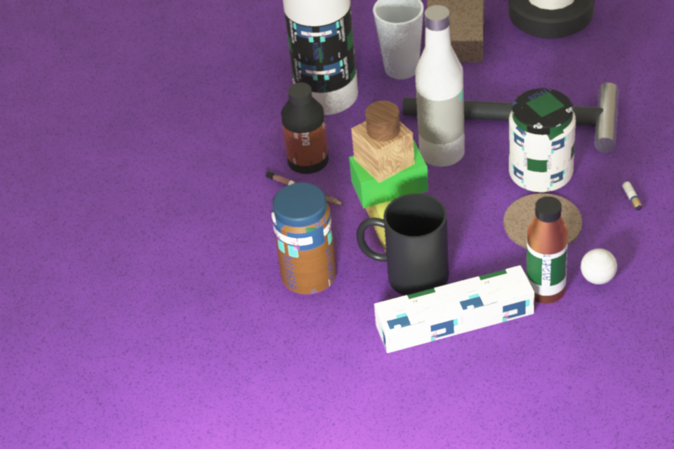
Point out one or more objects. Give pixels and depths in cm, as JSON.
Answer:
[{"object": "jar", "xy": [541, 139], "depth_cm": 190.6}, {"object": "bottle", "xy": [547, 251], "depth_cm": 177.9}]

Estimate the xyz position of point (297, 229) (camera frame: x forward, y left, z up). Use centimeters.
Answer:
(179.9, 4.6, -0.5)

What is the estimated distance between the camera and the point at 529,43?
218.7cm

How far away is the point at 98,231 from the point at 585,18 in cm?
75.1

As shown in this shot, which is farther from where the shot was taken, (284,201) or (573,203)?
(573,203)

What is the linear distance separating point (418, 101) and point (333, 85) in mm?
159

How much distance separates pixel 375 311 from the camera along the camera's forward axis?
1.814m

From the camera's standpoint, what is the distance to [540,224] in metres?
1.765

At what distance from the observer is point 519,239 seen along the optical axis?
191.5cm

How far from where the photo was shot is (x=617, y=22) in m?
2.205

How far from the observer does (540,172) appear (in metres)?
1.944

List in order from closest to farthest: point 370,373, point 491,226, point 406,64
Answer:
point 370,373 → point 491,226 → point 406,64

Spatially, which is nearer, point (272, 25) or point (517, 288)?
point (517, 288)

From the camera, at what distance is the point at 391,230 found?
1802mm

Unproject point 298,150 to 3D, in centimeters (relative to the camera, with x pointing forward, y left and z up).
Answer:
(200.4, 5.1, 9.6)

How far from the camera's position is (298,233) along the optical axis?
180.0cm

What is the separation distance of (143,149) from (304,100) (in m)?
0.263

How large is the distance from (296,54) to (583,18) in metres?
0.426
